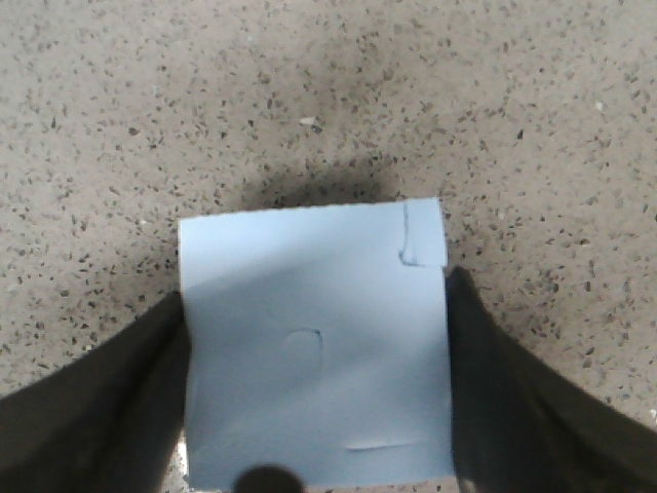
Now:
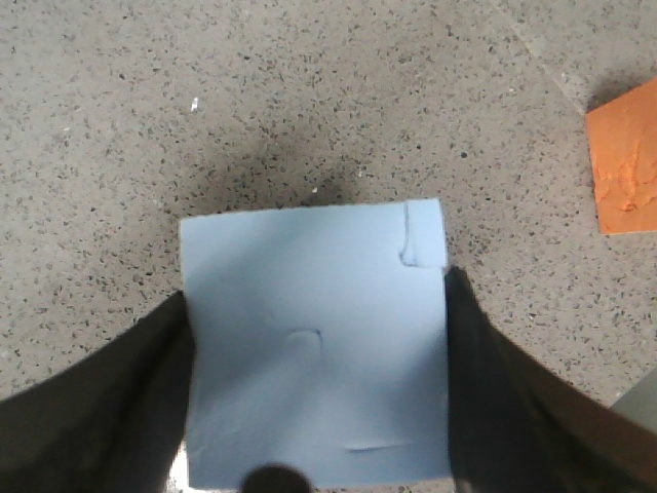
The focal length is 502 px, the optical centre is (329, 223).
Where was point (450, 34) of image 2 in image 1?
out of view
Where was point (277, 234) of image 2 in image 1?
moved
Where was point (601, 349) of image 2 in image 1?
out of view
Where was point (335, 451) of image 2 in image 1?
moved
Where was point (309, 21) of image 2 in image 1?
out of view
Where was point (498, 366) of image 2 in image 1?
on the gripper
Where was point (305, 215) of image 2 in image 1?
moved
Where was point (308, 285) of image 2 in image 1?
moved
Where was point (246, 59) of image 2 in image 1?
out of view
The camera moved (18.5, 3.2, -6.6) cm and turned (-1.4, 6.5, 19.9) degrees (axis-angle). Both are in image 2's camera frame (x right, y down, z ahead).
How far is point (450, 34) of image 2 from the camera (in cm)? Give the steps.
Match in image 1: out of view, so can't triangulate
Depth by eye: about 26.2 cm
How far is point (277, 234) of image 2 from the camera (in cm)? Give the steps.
Match in image 1: it moved, so can't triangulate
Depth by eye: about 11.2 cm
